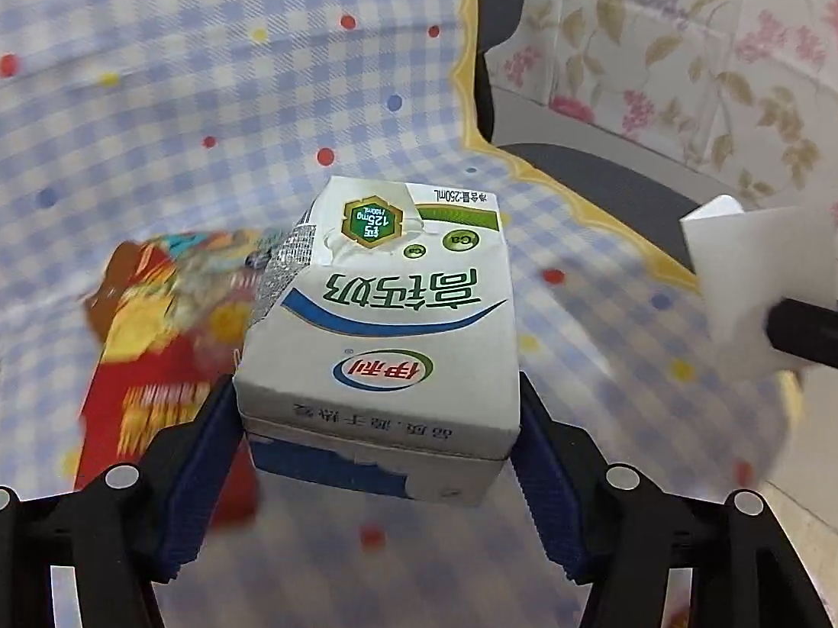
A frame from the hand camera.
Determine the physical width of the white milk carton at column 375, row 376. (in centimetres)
6.5
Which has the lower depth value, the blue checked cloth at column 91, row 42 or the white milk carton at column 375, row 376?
white milk carton
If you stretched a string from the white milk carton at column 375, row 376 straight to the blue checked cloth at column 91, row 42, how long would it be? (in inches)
11.2
